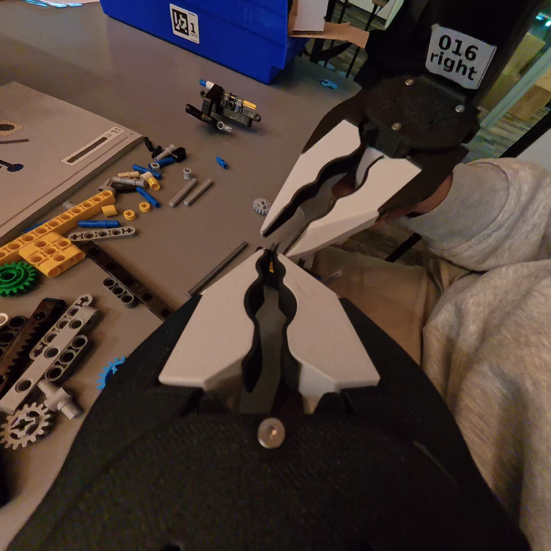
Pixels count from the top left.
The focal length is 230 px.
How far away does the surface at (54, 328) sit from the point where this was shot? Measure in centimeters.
12.7

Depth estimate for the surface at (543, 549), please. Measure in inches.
3.6

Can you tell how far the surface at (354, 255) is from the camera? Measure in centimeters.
25.0

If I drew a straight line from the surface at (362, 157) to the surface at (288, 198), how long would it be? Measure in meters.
0.077

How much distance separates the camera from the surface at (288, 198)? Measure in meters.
0.153

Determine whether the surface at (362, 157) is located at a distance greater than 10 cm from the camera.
yes

